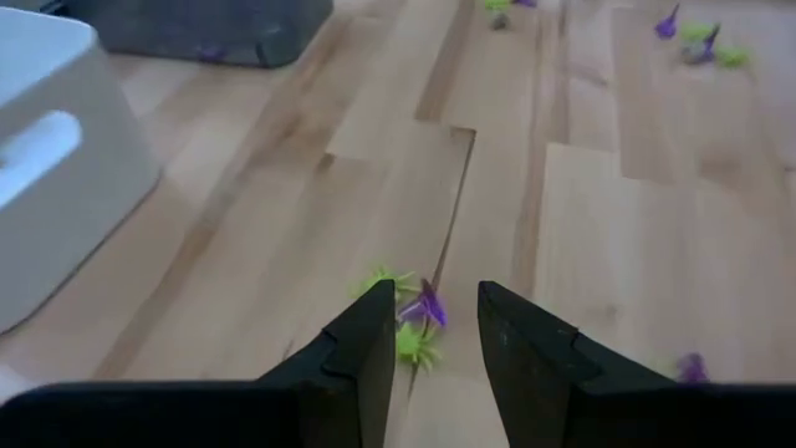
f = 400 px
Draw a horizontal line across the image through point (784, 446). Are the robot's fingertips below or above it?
above
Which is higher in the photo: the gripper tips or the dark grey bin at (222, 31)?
the dark grey bin at (222, 31)
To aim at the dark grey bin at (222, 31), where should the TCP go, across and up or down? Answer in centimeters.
13.9 centimeters to the left, 8.9 centimeters up
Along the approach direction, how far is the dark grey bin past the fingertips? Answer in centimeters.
21.8 centimeters
